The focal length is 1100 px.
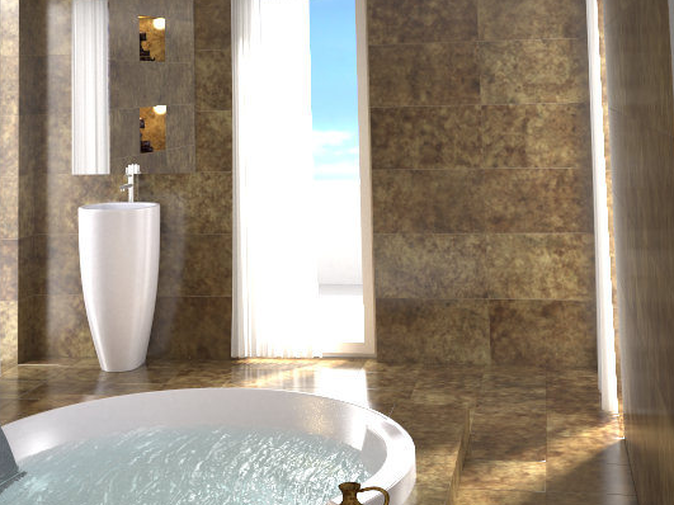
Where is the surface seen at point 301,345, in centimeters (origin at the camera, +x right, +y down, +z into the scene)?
(-20, 50, 653)

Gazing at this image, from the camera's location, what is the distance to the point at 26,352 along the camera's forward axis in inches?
268

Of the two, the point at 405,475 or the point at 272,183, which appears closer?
the point at 405,475

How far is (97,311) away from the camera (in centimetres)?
636

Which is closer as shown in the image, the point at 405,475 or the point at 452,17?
the point at 405,475

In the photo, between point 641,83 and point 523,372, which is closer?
point 641,83

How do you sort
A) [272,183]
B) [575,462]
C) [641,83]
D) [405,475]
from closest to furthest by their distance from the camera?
1. [641,83]
2. [405,475]
3. [575,462]
4. [272,183]

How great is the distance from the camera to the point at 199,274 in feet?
21.8

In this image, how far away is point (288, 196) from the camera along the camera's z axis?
21.1 ft

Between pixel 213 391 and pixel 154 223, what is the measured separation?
143cm

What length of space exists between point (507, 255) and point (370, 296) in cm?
84

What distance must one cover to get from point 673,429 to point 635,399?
4.58ft

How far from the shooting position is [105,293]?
20.7 feet

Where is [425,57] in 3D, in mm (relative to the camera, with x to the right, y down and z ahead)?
(508, -1089, 6197)

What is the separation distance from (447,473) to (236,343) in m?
2.45

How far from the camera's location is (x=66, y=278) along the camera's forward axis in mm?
6794

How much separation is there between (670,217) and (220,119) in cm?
424

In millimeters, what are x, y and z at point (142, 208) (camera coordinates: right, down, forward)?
(-1086, -247, 6277)

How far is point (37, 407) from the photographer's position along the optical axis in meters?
5.36

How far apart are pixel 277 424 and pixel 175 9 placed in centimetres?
260

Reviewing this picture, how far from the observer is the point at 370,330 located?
6.60m

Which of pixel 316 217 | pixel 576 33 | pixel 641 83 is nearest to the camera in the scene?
pixel 641 83

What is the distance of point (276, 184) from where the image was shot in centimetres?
644
